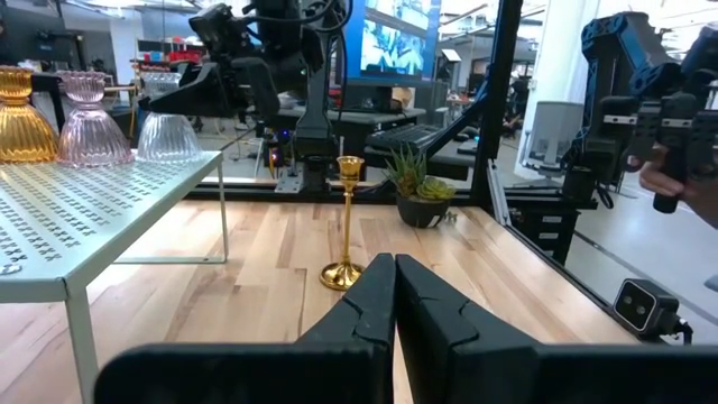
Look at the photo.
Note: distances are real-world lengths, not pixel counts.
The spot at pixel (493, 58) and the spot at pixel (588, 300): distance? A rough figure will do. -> Measured in 3D, the distance from the spot at pixel (493, 58) to the spot at pixel (588, 300) is 43 centimetres.
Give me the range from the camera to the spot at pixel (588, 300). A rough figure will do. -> In camera coordinates, the spot at pixel (588, 300) has a depth of 43 centimetres.
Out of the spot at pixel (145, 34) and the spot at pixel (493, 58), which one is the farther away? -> From the camera's viewpoint, the farther of the spot at pixel (145, 34) and the spot at pixel (493, 58) is the spot at pixel (145, 34).
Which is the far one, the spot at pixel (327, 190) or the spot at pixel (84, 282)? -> Ranking the spot at pixel (327, 190) and the spot at pixel (84, 282) by depth, the farther comes out as the spot at pixel (327, 190).
